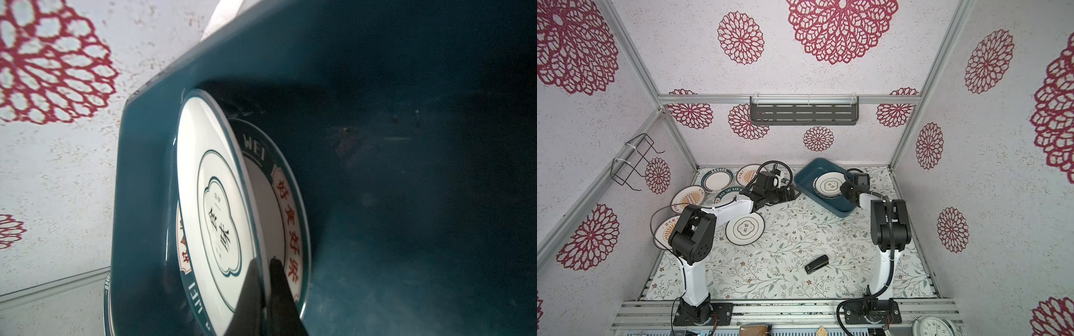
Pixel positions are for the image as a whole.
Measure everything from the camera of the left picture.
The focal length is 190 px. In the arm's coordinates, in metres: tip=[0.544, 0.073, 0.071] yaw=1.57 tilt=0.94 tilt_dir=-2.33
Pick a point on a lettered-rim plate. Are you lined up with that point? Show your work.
Lettered-rim plate: pixel (287, 204)
Where the gripper would land if it went straight down: (293, 257)
Error right in the picture ≈ -0.003 m
Error up in the picture ≈ 0.030 m
Picture right, in the arm's axes = (cos(yaw), sin(yaw)) = (cos(1.57), sin(1.57)) = (0.001, 1.000)
Picture up, in the arm's axes = (-sin(yaw), cos(yaw)) = (-1.000, 0.001)
Move = error right × picture right + error up × picture up = -0.003 × (0.001, 1.000) + 0.030 × (-1.000, 0.001) = (-0.030, -0.003) m
New position = tip + move = (0.544, 0.073) + (-0.030, -0.003) = (0.514, 0.070) m
Length of the move = √((-0.030)² + (-0.003)²) = 0.030 m
Lined up (within 0.02 m)? 0.030 ≥ 0.02, so no
